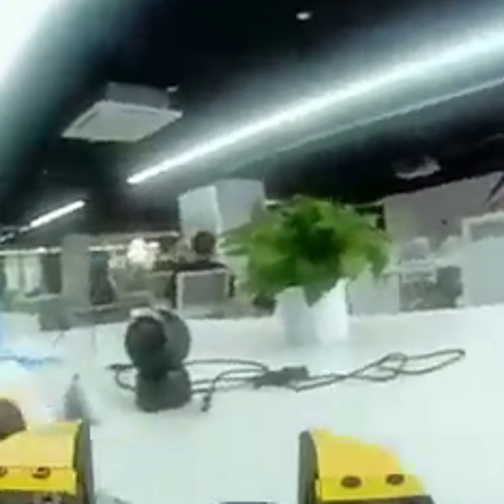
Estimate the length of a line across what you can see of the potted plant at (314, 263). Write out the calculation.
True span: about 25.9 cm
Endpoints: (271, 297), (371, 219)
Apparent span = sqrt((371 - 271)^2 + (297 - 219)^2) = 127 px
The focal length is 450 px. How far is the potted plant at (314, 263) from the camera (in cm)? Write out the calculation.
Distance from the camera = focal length * true span / apparent span = 450 * 25.9 / 127 = 91.8 cm
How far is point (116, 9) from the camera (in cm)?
259.5
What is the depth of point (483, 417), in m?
0.361
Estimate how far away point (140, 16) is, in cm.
269.8
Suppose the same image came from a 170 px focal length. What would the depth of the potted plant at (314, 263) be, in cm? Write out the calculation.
Distance from the camera = focal length * true span / apparent span = 170 * 25.9 / 127 = 34.7 cm
